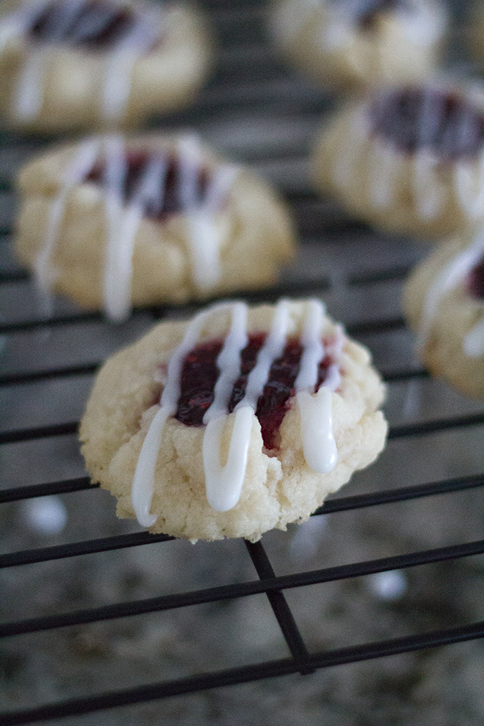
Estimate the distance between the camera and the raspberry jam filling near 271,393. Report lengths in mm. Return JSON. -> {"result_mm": 159}
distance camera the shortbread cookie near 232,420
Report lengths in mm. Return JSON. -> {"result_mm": 153}
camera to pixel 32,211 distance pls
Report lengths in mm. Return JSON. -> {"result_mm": 213}
